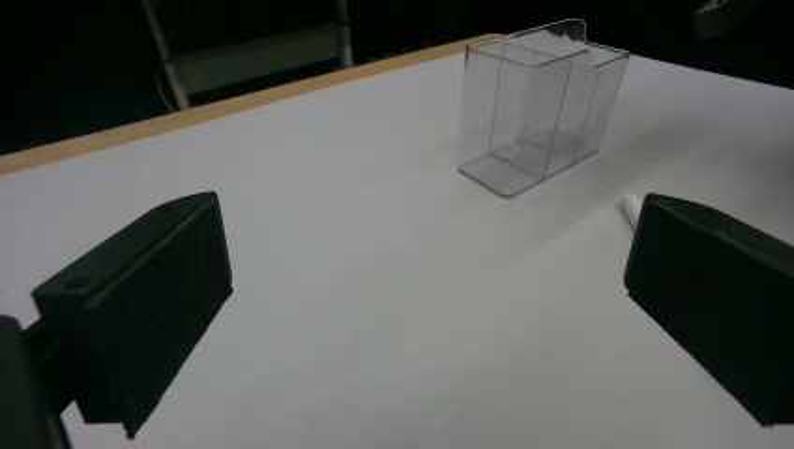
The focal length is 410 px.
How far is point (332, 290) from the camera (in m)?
0.253
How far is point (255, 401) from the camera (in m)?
0.198
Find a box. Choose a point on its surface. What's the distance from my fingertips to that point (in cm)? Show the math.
Where the fingertips would meet: pixel (415, 207), depth: about 10.8 cm
Box: pixel (544, 103), depth: about 28.5 cm
Ahead = object depth - fingertip depth = 28.5 - 10.8 = 17.7 cm
Right of the fingertips: about 9.8 cm
Down from the fingertips: about -8.1 cm
Total distance = sqrt(ahead^2 + right^2 + down^2) = sqrt(17.7^2 + 9.8^2 + (-8.1)^2) = 21.8 cm
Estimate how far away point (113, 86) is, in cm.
157.5
